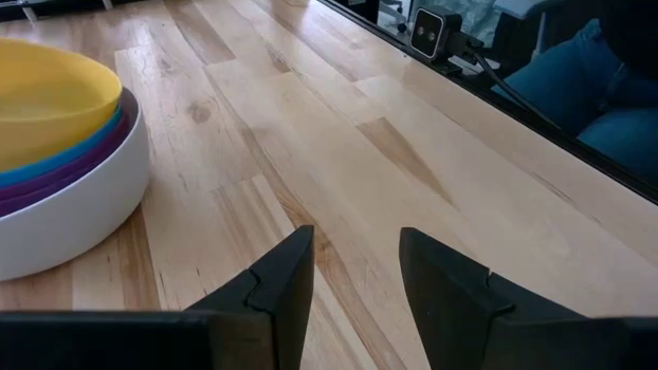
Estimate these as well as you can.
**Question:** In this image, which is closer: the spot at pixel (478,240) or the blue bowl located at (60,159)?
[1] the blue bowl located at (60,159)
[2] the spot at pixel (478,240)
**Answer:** [1] the blue bowl located at (60,159)

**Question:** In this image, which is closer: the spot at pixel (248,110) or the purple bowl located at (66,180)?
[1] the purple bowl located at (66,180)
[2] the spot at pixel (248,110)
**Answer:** [1] the purple bowl located at (66,180)

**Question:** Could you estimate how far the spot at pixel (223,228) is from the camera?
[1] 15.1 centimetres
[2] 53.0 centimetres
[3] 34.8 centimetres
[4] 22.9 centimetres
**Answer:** [4] 22.9 centimetres

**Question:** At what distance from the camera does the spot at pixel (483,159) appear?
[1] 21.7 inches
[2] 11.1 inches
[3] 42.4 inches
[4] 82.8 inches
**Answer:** [2] 11.1 inches

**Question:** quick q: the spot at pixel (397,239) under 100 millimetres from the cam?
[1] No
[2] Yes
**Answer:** [1] No

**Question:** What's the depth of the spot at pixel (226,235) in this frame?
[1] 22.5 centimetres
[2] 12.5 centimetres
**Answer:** [1] 22.5 centimetres

